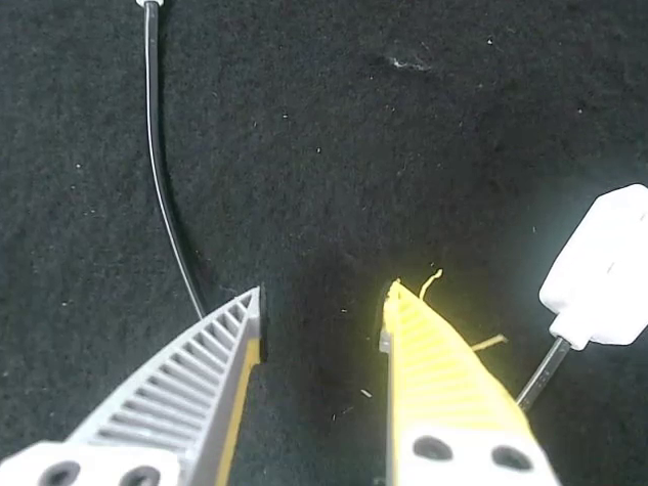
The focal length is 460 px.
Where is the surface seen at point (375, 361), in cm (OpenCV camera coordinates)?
(1.7, 3.9, 15.5)

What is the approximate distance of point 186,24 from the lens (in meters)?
0.174

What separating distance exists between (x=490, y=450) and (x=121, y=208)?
0.135 metres

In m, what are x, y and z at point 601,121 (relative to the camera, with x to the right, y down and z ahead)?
(0.106, -0.046, 0.180)

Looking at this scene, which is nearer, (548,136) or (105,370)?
(105,370)

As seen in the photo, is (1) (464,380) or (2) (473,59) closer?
(1) (464,380)

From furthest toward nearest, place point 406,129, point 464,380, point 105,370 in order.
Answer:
point 406,129 > point 105,370 > point 464,380

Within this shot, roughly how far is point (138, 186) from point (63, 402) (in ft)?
0.240

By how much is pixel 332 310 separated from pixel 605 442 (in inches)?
3.91

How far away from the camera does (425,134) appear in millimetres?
173

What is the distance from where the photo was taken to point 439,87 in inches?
6.99

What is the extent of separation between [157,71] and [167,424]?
132 millimetres

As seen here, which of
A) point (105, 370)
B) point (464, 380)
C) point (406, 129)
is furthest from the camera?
point (406, 129)

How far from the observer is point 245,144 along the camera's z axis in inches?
6.55

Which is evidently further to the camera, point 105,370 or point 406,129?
point 406,129

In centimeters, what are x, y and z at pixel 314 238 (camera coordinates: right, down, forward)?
(-0.3, -0.1, 16.2)

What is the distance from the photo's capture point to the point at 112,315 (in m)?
0.152

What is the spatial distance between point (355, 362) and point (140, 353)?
7.0cm

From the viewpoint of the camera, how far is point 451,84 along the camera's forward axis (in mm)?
178

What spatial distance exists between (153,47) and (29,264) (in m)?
0.087

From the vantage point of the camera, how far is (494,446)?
74 millimetres

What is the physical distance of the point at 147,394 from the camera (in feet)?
0.283

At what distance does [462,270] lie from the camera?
164 millimetres
